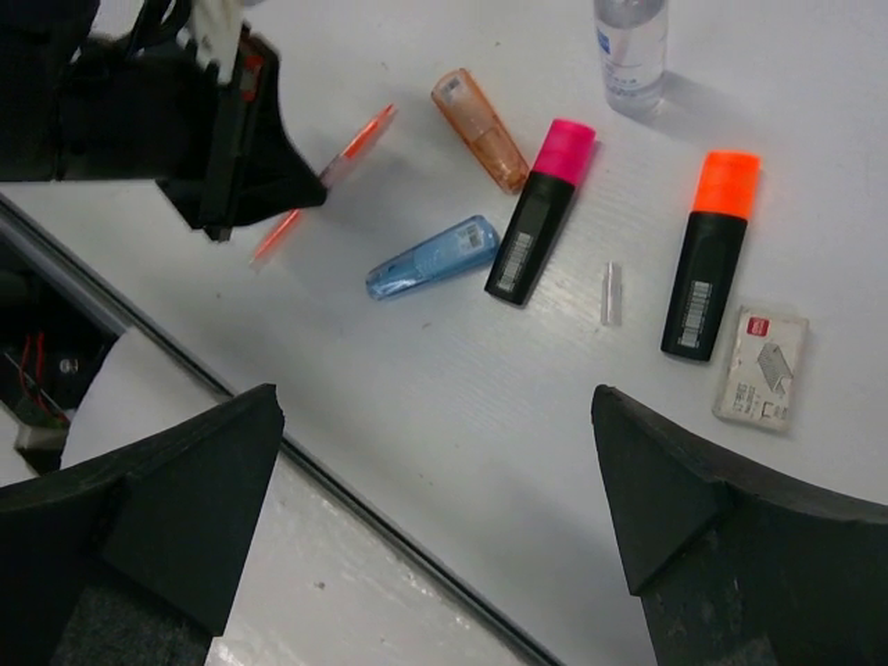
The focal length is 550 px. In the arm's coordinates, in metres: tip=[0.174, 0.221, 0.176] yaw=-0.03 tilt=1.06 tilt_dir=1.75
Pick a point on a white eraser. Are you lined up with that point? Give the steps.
White eraser: at (759, 364)
Where the gripper would land if lowered straight down: (551, 405)
Gap right in the image ≈ 0.101 m
Gap up in the image ≈ 0.018 m
Image right, in the arm's axes = (cos(yaw), sin(yaw)) = (cos(-0.03), sin(-0.03)) = (1.000, -0.030)
Image up, in the arm's axes = (-sin(yaw), cos(yaw)) = (0.030, 1.000)
Move = gap right · image right + gap up · image up = 0.101 · (1.000, -0.030) + 0.018 · (0.030, 1.000) = (0.102, 0.015) m
New position = tip + move = (0.174, 0.221) + (0.102, 0.015) = (0.276, 0.236) m
Distance to move = √(0.102² + 0.015²) = 0.103 m
Lined up (within 0.02 m)? 0.103 ≥ 0.02, so no
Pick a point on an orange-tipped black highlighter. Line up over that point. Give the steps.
Orange-tipped black highlighter: at (711, 250)
Where the gripper would land if lowered straight down: (551, 405)
Gap right in the image ≈ 0.084 m
Gap up in the image ≈ 0.075 m
Image right, in the arm's axes = (cos(yaw), sin(yaw)) = (cos(-0.03), sin(-0.03)) = (1.000, -0.030)
Image up, in the arm's axes = (-sin(yaw), cos(yaw)) = (0.030, 1.000)
Move = gap right · image right + gap up · image up = 0.084 · (1.000, -0.030) + 0.075 · (0.030, 1.000) = (0.086, 0.072) m
New position = tip + move = (0.174, 0.221) + (0.086, 0.072) = (0.260, 0.293) m
Distance to move = √(0.086² + 0.072²) = 0.112 m
Lined up to begin with (within 0.02 m)? 0.112 ≥ 0.02, so no
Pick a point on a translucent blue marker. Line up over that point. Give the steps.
Translucent blue marker: at (433, 255)
Where the gripper would land if lowered straight down: (551, 405)
Gap right in the image ≈ -0.064 m
Gap up in the image ≈ 0.086 m
Image right, in the arm's axes = (cos(yaw), sin(yaw)) = (cos(-0.03), sin(-0.03)) = (1.000, -0.030)
Image up, in the arm's axes = (-sin(yaw), cos(yaw)) = (0.030, 1.000)
Move = gap right · image right + gap up · image up = -0.064 · (1.000, -0.030) + 0.086 · (0.030, 1.000) = (-0.061, 0.088) m
New position = tip + move = (0.174, 0.221) + (-0.061, 0.088) = (0.113, 0.309) m
Distance to move = √((-0.061)² + 0.088²) = 0.107 m
Lined up to begin with (within 0.02 m)? 0.107 ≥ 0.02, so no
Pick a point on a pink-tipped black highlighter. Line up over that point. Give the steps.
Pink-tipped black highlighter: at (541, 229)
Where the gripper would land if lowered straight down: (551, 405)
Gap right in the image ≈ 0.000 m
Gap up in the image ≈ 0.094 m
Image right, in the arm's axes = (cos(yaw), sin(yaw)) = (cos(-0.03), sin(-0.03)) = (1.000, -0.030)
Image up, in the arm's axes = (-sin(yaw), cos(yaw)) = (0.030, 1.000)
Move = gap right · image right + gap up · image up = 0.000 · (1.000, -0.030) + 0.094 · (0.030, 1.000) = (0.003, 0.094) m
New position = tip + move = (0.174, 0.221) + (0.003, 0.094) = (0.177, 0.315) m
Distance to move = √(0.003² + 0.094²) = 0.094 m
Lined up to begin with (within 0.02 m)? 0.094 ≥ 0.02, so no
